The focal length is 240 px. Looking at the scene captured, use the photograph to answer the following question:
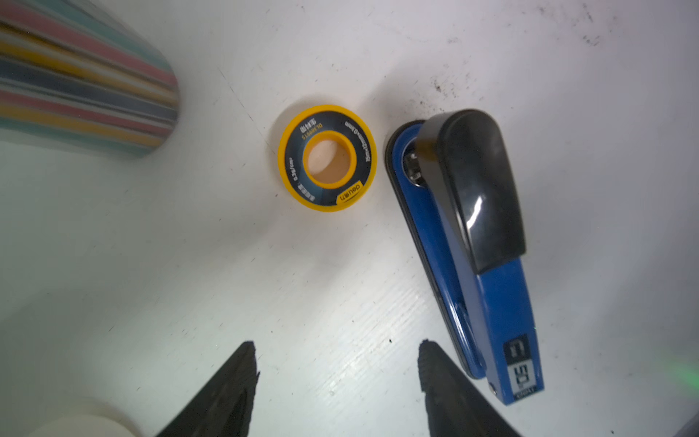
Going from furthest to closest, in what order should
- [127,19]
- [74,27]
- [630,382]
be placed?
[630,382], [127,19], [74,27]

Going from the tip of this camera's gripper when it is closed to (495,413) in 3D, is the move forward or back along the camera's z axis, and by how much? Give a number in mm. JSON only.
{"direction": "back", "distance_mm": 34}

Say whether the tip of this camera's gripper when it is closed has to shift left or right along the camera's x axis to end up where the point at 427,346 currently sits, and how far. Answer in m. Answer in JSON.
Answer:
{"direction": "right", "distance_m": 0.029}

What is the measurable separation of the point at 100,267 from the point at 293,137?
0.143 metres

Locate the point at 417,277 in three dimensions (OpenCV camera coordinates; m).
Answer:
(0.046, 0.037, 0.158)

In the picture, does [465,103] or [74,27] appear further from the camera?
[465,103]

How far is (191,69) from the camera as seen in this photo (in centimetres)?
14.5

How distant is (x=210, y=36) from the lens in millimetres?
144

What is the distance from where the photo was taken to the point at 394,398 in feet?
0.530

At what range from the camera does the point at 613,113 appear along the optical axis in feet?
0.507

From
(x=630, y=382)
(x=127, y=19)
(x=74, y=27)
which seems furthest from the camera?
(x=630, y=382)

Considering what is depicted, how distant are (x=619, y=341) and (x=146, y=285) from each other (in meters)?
0.313

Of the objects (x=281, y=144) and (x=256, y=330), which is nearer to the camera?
(x=281, y=144)

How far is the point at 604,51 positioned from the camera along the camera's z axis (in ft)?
0.498

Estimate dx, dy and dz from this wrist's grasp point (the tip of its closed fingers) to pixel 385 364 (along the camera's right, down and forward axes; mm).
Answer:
(26, 41, 65)

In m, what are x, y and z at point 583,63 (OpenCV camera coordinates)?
(0.148, -0.089, 0.152)

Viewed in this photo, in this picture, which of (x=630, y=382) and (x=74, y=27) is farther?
(x=630, y=382)

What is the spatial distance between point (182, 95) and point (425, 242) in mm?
167

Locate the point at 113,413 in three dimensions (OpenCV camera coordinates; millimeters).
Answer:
(-149, 118, 156)

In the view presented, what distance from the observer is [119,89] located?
10.8 centimetres

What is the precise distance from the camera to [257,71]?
146mm

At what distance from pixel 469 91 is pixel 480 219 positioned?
9.2 cm

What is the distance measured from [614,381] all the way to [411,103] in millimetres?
225

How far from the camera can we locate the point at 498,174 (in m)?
0.097

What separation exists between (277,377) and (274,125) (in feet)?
0.490

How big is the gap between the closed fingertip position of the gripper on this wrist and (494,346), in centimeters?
7.5

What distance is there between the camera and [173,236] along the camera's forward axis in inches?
5.95
